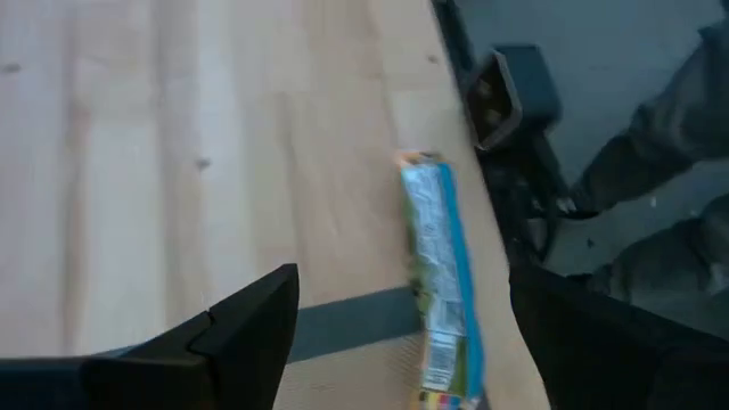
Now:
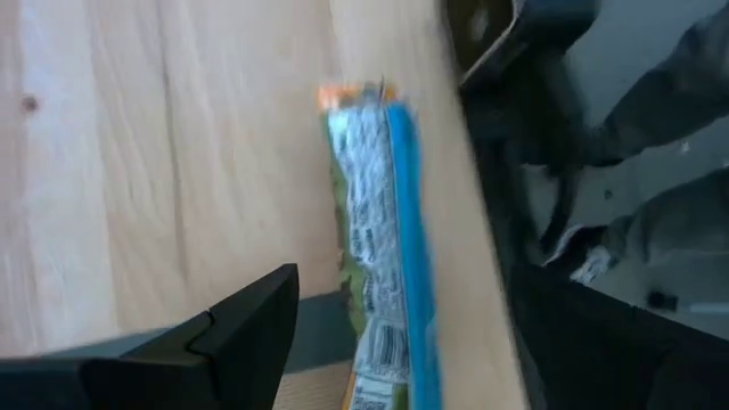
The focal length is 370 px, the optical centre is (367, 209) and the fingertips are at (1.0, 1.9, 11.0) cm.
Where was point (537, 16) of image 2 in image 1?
[529, 111]
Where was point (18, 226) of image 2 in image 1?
[197, 241]
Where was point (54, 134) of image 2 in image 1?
[219, 183]
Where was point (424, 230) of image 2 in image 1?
[465, 243]
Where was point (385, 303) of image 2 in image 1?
[445, 287]
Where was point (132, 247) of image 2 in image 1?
[270, 255]
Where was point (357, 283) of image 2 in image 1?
[426, 276]
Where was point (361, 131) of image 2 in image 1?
[424, 179]
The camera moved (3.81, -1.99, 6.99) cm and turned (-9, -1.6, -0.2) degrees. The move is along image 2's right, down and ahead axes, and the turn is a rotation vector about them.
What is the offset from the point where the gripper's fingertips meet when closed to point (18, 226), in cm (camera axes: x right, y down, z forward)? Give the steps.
Same point in image 1: (197, 241)
Lens distortion: small
With the camera's turn undone = (197, 241) rotated by (9, 1.6, 0.2) degrees = (210, 182)
Shift in x = 210 − 18 = 192 px
Pixels from centre = 210 − 367 = -157 px
Depth = (focal length × move right − pixels from centre × move ahead) ÷ shift = (370 × 3.81 − (-157) × 6.99) ÷ 192 = (1409.7 − (-1097.43)) ÷ 192 = 2507.13 ÷ 192 = 13.1 cm
Right of the camera = (x − centre x) × depth ÷ focal length = (18 − 367) × 13.1 ÷ 370 = -12.4 cm
Down from the camera = (y − centre y) × depth ÷ focal length = (226 − 209) × 13.1 ÷ 370 = 0.6 cm
From the fingertips = (right, down, depth) − fingertips = (-12.4, 0.6, 13.1) − (1.0, 1.9, 11.0) = (-13.4, -1.3, 2.1) cm
Between the fingers? no
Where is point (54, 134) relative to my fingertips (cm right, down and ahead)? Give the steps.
Same point in image 1: (219, 183)
Lens distortion: small
With the camera's turn undone = (219, 183) rotated by (9, 1.6, 0.2) degrees = (228, 124)
Shift in x = 228 − 54 = 174 px
Pixels from centre = 228 − 367 = -139 px
Depth = (focal length × move right − pixels from centre × move ahead) ÷ shift = (370 × 3.81 − (-139) × 6.99) ÷ 174 = (1409.7 − (-971.61)) ÷ 174 = 2381.31 ÷ 174 = 13.7 cm
Right of the camera ≈ -11.8 cm
Down from the camera ≈ -2.8 cm
From the fingertips = (right, down, depth) − fingertips = (-11.8, -2.8, 13.7) − (1.0, 1.9, 11.0) = (-12.8, -4.7, 2.7) cm
Between the fingers? no
